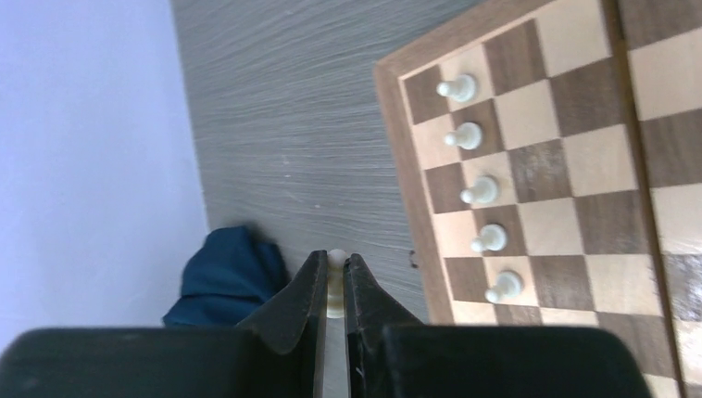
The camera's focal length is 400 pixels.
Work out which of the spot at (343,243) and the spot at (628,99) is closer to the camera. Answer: the spot at (628,99)
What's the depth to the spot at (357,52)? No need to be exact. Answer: 0.33 meters
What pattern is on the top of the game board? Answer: Checkered squares
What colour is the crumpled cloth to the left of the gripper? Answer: Dark blue
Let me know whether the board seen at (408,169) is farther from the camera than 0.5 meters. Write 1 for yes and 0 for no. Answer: 0
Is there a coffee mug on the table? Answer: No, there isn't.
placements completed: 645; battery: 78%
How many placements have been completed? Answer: 645 placements have been completed.
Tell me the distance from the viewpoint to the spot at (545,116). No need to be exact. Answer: 0.21 meters
